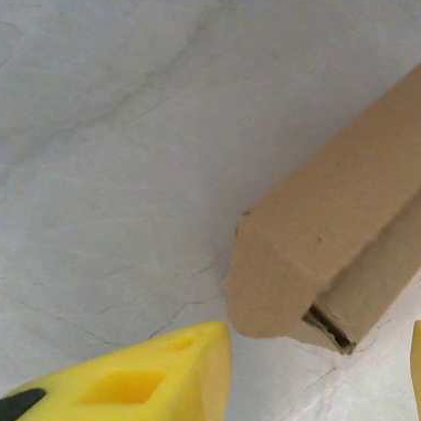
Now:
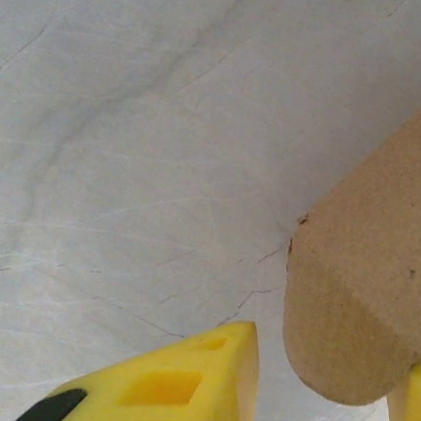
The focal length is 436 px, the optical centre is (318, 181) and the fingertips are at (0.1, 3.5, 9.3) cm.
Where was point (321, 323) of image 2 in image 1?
[256, 283]
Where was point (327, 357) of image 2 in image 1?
[260, 307]
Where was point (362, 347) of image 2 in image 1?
[286, 290]
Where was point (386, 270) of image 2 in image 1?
[303, 239]
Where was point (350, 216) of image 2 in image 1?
[280, 208]
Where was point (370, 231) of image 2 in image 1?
[293, 217]
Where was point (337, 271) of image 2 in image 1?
[270, 242]
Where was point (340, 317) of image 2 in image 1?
[271, 273]
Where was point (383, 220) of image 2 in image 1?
[302, 210]
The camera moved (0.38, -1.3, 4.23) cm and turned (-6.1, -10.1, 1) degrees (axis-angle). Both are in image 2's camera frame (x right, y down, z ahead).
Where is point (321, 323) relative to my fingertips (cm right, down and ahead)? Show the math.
In image 1: (256, 283)
Lens distortion: small
Without the rotation = (256, 283) rotated by (6.1, 10.1, -1) degrees = (335, 235)
Shift in y = 235 - 323 = -88 px
Pixels from centre = 235 - 181 = 54 px
Depth = (focal length · move down - pixels from centre · move ahead) / shift = (436 · (-1.3) - 54 · 4.23) / (-88) = (-566.8 - 228.42) / (-88) = -795.22 / (-88) = 9.0 cm
Right of the camera = (x - centre x) · depth / focal length = (321 - 318) · 9.0 / 436 = 0.1 cm
Down from the camera = (y - centre y) · depth / focal length = (323 - 181) · 9.0 / 436 = 2.9 cm
From the fingertips = (right, down, depth) - fingertips = (0.1, 2.9, 9.0) - (0.1, 3.5, 9.3) = (0.0, -0.6, -0.3) cm
Would the fingertips close on that exact spot? yes
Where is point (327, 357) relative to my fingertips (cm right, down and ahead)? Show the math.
In image 1: (260, 307)
Lens distortion: small
Without the rotation = (260, 307) rotated by (6.1, 10.1, -1) degrees = (339, 257)
Shift in y = 257 - 357 = -100 px
Pixels from centre = 257 - 181 = 76 px
Depth = (focal length · move down - pixels from centre · move ahead) / shift = (436 · (-1.3) - 76 · 4.23) / (-100) = (-566.8 - 321.48) / (-100) = -888.28 / (-100) = 8.9 cm
Right of the camera = (x - centre x) · depth / focal length = (327 - 318) · 8.9 / 436 = 0.2 cm
Down from the camera = (y - centre y) · depth / focal length = (357 - 181) · 8.9 / 436 = 3.6 cm
From the fingertips = (right, down, depth) - fingertips = (0.2, 3.6, 8.9) - (0.1, 3.5, 9.3) = (0.1, 0.1, -0.4) cm
Would the fingertips close on that exact spot? yes
